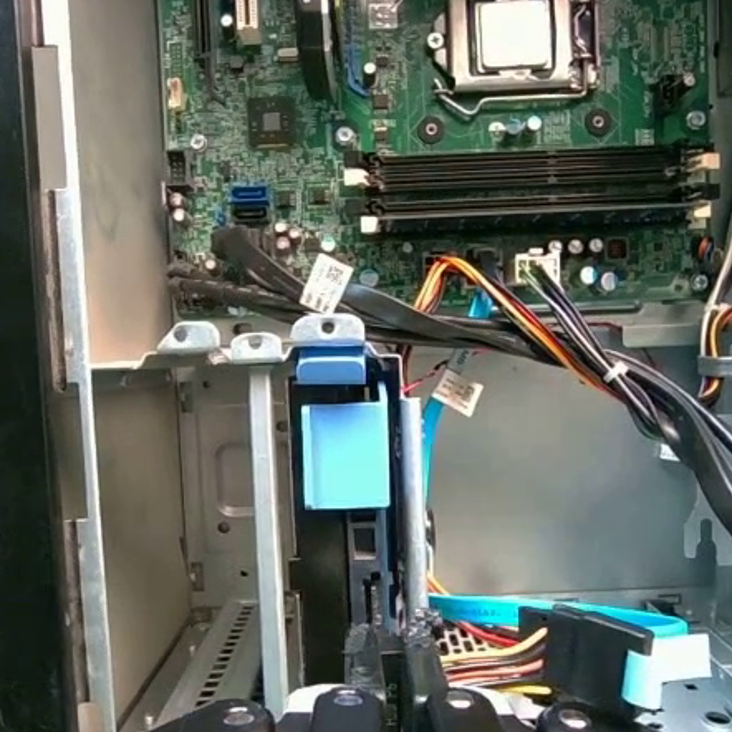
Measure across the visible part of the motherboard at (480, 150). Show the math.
Physical size ≈ 23.8 cm
Edge pixels: (168, 150), (711, 150)
Apparent size = 711 - 168 = 543 px
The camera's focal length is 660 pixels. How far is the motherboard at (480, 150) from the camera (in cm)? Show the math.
Depth = focal length × physical size / apparent size = 660 × 23.8 / 543 = 28.9 cm
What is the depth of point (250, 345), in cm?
16.1
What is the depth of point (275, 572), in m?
0.167
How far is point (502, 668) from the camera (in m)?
0.161
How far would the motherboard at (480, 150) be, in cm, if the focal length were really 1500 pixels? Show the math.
Depth = focal length × physical size / apparent size = 1500 × 23.8 / 543 = 65.7 cm
